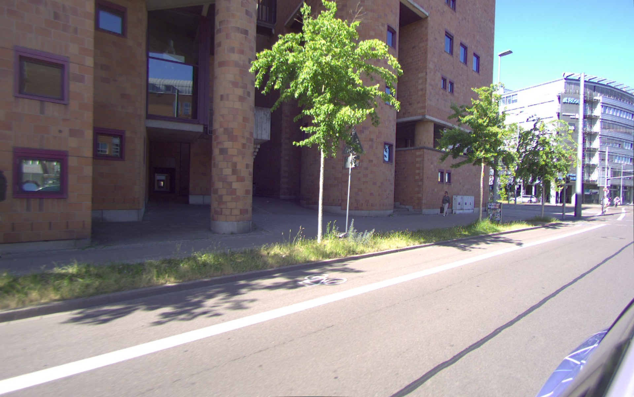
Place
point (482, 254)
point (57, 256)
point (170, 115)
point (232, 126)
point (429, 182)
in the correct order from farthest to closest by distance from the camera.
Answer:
point (429, 182) > point (170, 115) > point (232, 126) > point (482, 254) > point (57, 256)

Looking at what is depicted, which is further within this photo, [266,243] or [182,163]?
[182,163]

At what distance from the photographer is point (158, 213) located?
43.2 ft

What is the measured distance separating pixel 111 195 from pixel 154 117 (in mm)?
3714

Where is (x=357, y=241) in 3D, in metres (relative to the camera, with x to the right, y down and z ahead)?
(1.20, 1.20, 8.79)

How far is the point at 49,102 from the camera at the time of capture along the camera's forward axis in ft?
23.2

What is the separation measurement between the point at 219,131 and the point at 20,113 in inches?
181

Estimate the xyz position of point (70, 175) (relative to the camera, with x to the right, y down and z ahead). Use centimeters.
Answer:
(-542, -41, 735)

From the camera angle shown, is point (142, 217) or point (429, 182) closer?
point (142, 217)

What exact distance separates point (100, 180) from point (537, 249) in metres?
13.7

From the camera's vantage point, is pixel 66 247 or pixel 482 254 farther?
pixel 482 254

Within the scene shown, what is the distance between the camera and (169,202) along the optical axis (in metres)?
17.3

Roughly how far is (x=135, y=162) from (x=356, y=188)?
11196 mm

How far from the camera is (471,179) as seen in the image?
2731 cm

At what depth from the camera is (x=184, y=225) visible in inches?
433

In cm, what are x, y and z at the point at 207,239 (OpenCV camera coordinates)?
(-291, 119, 908)

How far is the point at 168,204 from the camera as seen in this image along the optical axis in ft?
53.9

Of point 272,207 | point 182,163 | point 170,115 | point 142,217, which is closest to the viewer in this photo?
point 142,217

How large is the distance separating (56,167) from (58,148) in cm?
46

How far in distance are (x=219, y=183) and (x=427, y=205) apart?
16.5m

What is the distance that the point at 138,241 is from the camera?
330 inches

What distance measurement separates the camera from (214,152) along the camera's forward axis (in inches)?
405

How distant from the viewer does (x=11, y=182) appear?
625 centimetres
